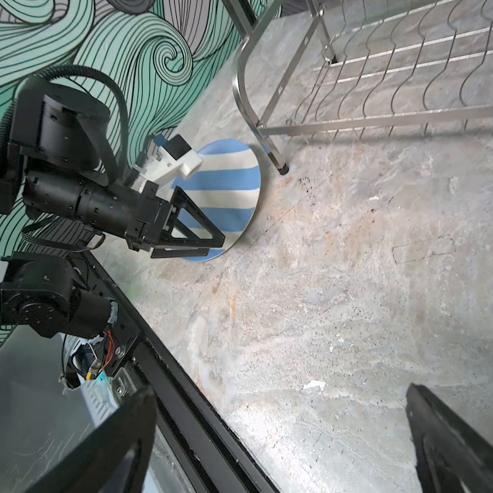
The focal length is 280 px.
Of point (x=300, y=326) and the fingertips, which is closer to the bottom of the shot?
The fingertips are closer to the bottom edge than point (x=300, y=326).
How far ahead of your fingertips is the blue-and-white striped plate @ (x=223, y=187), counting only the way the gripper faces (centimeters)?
40.0 cm forward.
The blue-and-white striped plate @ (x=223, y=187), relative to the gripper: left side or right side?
My answer: left.
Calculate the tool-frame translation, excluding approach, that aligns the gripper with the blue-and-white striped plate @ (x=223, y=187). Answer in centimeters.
The gripper should go 9.0 cm left and 4.6 cm down.
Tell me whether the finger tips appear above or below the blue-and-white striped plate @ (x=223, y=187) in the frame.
The finger tips appear below the blue-and-white striped plate @ (x=223, y=187) in the frame.
